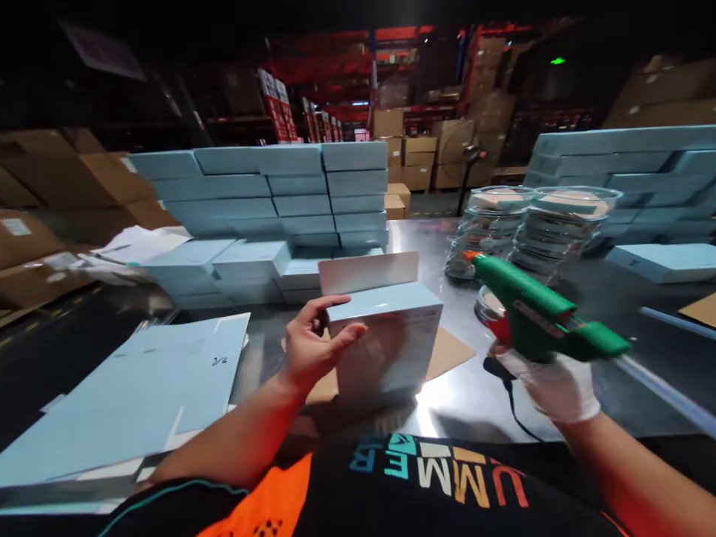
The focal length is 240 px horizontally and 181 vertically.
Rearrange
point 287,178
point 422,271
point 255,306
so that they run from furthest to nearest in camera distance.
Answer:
1. point 422,271
2. point 255,306
3. point 287,178

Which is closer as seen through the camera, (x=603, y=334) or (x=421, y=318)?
(x=603, y=334)

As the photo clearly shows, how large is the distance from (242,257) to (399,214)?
1463 mm

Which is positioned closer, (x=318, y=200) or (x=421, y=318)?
(x=421, y=318)

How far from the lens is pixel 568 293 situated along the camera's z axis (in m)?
0.686

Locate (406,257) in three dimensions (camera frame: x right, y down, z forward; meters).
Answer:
(0.066, -0.020, 0.316)

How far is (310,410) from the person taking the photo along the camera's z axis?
0.377 m

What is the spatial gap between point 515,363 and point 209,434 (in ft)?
1.181

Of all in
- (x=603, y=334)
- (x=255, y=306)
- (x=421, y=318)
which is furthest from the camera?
(x=255, y=306)

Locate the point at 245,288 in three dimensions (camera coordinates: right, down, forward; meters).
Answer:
(-0.278, 0.065, 0.596)

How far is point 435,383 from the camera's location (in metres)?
0.418

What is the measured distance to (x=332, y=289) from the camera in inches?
11.90

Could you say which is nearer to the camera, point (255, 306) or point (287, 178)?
point (287, 178)

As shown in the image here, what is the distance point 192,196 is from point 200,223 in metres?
0.104

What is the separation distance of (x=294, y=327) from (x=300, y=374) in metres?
0.066

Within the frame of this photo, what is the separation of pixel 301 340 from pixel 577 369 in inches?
11.20

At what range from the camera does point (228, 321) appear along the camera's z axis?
0.539 meters

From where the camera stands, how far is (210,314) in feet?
2.179

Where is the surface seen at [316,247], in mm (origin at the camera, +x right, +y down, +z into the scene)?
(-122, -81, 709)

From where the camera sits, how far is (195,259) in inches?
22.67

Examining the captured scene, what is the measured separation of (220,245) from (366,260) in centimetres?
50.7

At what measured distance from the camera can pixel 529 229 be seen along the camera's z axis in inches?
23.69

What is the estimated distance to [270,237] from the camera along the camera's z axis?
68.2 cm
